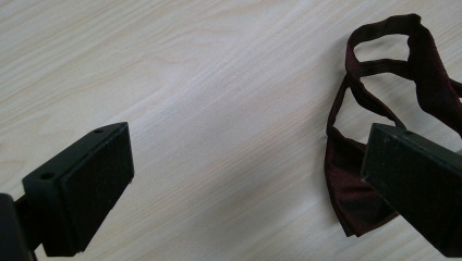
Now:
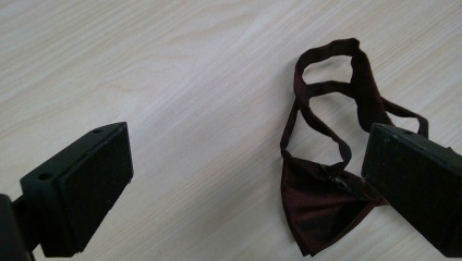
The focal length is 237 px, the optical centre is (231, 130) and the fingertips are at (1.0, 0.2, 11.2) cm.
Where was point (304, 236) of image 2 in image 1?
[349, 216]
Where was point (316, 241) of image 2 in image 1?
[362, 222]
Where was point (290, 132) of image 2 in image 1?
[337, 110]
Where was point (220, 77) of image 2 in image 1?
[265, 53]
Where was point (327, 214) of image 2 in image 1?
[373, 197]
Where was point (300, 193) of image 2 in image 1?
[346, 172]
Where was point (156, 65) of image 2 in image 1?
[200, 39]
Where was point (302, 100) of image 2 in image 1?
[354, 77]
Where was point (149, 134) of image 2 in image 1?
[191, 106]
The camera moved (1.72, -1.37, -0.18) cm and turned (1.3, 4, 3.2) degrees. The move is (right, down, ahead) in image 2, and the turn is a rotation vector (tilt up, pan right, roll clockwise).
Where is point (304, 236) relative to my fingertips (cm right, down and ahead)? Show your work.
Match in image 1: (349, 216)
Lens distortion: small
Corrected for the turn = (349, 216) rotated by (-1.3, -4, -3.2) degrees = (334, 213)
Parallax in x = 334 - 304 = 30 px
Pixels from centre = 334 - 231 = 103 px
Depth = (focal length * move right - pixels from centre * move ahead) / parallax = (237 * 1.72 - 103 * (-0.18)) / 30 = (407.64 - (-18.54)) / 30 = 426.18 / 30 = 14.2 cm
Right of the camera = (x - centre x) * depth / focal length = (304 - 231) * 14.2 / 237 = 4.4 cm
Down from the camera = (y - centre y) * depth / focal length = (236 - 130) * 14.2 / 237 = 6.4 cm
Offset = (right, down, depth) - fingertips = (4.4, 6.4, 14.2) - (1.0, 0.2, 11.2) = (3.4, 6.2, 3.0) cm
Is that point where the fingertips would close? no
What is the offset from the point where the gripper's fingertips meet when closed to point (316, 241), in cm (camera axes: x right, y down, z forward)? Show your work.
Match in image 1: (362, 222)
Lens distortion: small
Corrected for the turn = (362, 222) rotated by (-1.3, -4, -3.2) degrees = (347, 218)
Parallax in x = 347 - 316 = 31 px
Pixels from centre = 347 - 231 = 116 px
Depth = (focal length * move right - pixels from centre * move ahead) / parallax = (237 * 1.72 - 116 * (-0.18)) / 31 = (407.64 - (-20.88)) / 31 = 428.52 / 31 = 13.8 cm
Right of the camera = (x - centre x) * depth / focal length = (316 - 231) * 13.8 / 237 = 4.9 cm
Down from the camera = (y - centre y) * depth / focal length = (241 - 130) * 13.8 / 237 = 6.5 cm
Offset = (right, down, depth) - fingertips = (4.9, 6.5, 13.8) - (1.0, 0.2, 11.2) = (3.9, 6.3, 2.6) cm
Is that point where the fingertips would close? no
